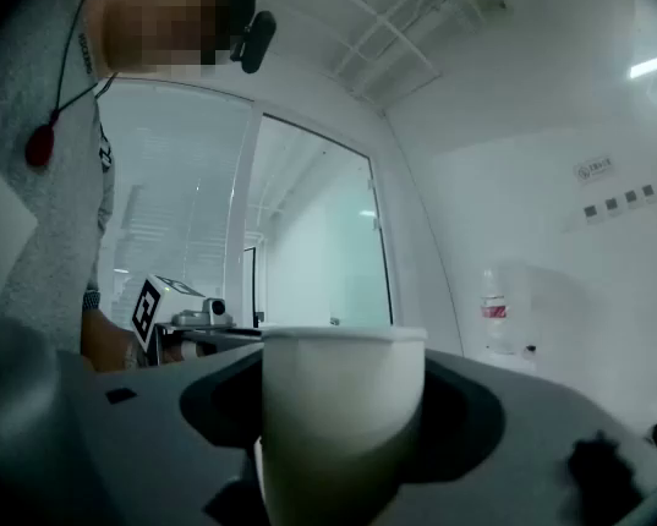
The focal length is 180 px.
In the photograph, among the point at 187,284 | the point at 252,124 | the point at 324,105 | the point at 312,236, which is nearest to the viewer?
the point at 187,284

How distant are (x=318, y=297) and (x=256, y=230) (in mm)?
3086

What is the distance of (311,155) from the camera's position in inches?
111.19

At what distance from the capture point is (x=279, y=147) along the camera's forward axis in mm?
2643

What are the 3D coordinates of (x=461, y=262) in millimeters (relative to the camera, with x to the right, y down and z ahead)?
(846, 5, 1011)

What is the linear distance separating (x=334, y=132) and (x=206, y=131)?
2.977ft

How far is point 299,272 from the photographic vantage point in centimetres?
314.5

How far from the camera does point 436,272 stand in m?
1.173

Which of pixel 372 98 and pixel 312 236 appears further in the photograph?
pixel 312 236

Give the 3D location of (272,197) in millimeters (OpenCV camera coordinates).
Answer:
(-1261, -1441, 3871)

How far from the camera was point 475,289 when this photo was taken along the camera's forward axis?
926 mm

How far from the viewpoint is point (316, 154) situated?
2.795 metres

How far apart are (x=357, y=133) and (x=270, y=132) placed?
1.767 metres

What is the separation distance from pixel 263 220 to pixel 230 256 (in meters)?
4.399

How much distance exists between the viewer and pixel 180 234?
618mm

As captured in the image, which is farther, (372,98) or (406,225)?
(372,98)

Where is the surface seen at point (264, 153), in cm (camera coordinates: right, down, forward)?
(-109.3, -182.9, 273.8)

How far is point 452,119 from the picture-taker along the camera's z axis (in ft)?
3.284

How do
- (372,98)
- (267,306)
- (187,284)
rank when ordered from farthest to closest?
1. (267,306)
2. (372,98)
3. (187,284)

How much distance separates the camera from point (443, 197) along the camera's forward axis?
1123 millimetres

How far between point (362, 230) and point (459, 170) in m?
0.846

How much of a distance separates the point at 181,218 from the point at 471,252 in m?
1.521
